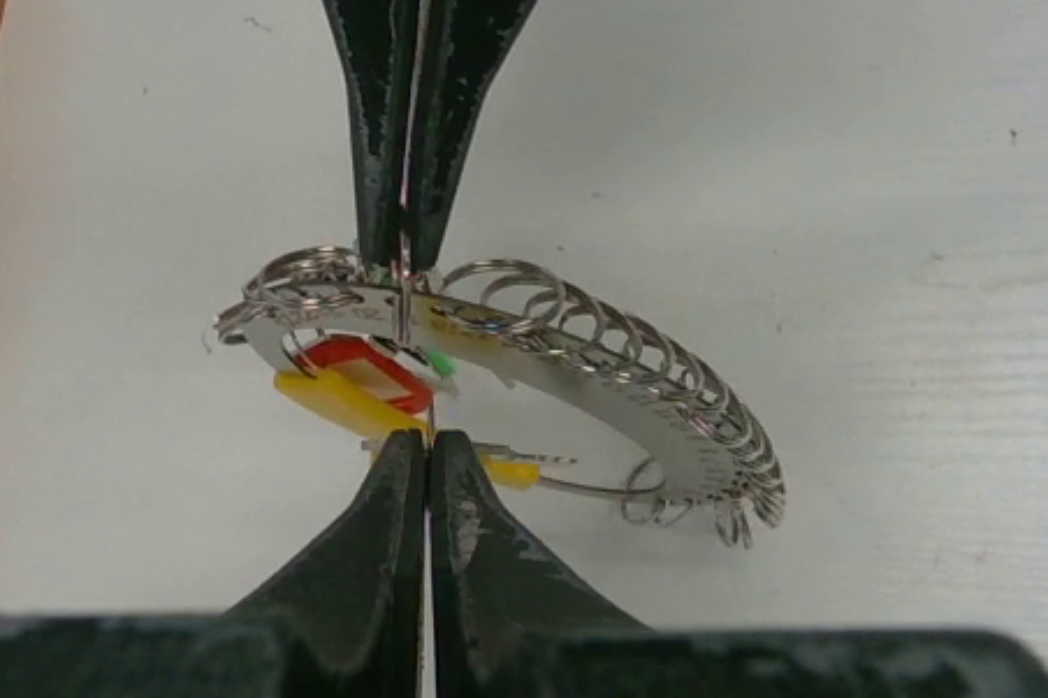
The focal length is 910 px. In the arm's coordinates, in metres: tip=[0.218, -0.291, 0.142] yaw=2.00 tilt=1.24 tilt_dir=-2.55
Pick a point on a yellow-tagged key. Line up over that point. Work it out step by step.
Yellow-tagged key: at (318, 390)
Spot straight below the gripper: (622, 528)
Error right in the picture ~ -0.024 m
Error up in the picture ~ 0.013 m
Picture right, in the arm's axes = (cos(yaw), sin(yaw)) = (cos(2.00), sin(2.00)) = (-0.416, 0.909)
Picture up, in the arm's axes = (-sin(yaw), cos(yaw)) = (-0.909, -0.416)
Move = error right * picture right + error up * picture up = -0.024 * (-0.416, 0.909) + 0.013 * (-0.909, -0.416) = (-0.002, -0.027) m
Goal = tip + move = (0.218, -0.291) + (-0.002, -0.027) = (0.216, -0.318) m
Length of the move = sqrt((-0.002)**2 + (-0.027)**2) = 0.027 m
Already lined up (within 0.02 m)? 0.027 >= 0.02, so no
